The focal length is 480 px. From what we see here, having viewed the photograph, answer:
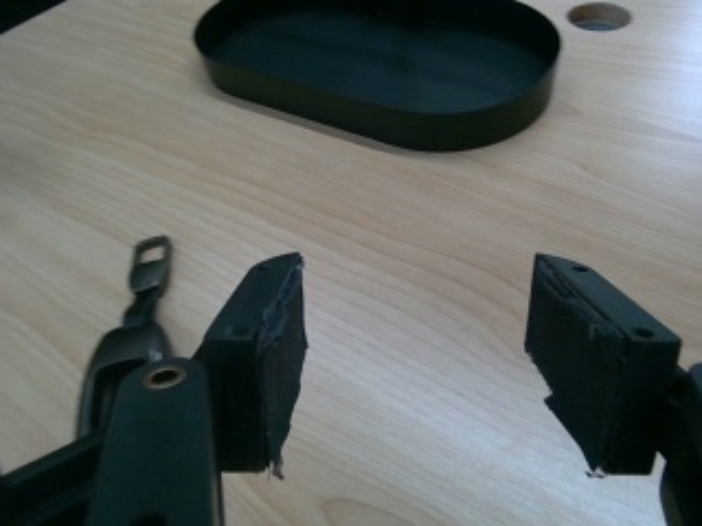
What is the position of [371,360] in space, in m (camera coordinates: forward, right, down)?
(0.221, 0.010, 0.045)

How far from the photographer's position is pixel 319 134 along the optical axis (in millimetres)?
332

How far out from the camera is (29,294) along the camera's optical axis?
0.920ft

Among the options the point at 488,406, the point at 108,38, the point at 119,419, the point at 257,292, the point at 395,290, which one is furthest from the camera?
the point at 108,38

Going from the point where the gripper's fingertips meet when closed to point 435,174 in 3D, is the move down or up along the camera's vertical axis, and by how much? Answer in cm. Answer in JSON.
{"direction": "up", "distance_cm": 6.1}

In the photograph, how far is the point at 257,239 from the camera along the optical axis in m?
0.280

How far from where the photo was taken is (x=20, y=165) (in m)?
0.363

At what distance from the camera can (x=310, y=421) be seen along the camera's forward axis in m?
0.208

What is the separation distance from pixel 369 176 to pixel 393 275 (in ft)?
0.258

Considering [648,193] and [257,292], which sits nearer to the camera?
[257,292]

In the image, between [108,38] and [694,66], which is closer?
[694,66]

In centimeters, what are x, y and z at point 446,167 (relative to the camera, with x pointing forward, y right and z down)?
(29.2, 5.9, -5.9)

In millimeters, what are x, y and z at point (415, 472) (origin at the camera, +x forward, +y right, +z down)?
(188, 26, 83)

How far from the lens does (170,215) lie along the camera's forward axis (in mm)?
304

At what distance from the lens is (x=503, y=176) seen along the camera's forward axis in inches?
11.04

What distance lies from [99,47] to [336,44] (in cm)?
24.0

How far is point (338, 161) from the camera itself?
311 mm

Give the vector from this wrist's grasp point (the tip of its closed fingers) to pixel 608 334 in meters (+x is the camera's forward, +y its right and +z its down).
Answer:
(-0.041, 0.024, 0.005)

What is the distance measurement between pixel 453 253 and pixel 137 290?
0.552 ft

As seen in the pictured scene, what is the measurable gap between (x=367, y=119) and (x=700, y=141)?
0.204 metres

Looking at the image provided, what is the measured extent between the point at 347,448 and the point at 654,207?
0.205 metres

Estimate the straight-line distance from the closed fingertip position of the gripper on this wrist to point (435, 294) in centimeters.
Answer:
12.9

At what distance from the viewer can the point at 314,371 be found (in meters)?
0.222

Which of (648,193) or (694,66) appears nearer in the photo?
(648,193)

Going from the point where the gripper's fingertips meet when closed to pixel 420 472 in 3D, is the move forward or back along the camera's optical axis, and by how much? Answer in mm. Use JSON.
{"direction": "forward", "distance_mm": 76}

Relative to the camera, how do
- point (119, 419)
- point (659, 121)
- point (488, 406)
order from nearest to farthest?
point (119, 419)
point (488, 406)
point (659, 121)

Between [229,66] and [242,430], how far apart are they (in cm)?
33.6
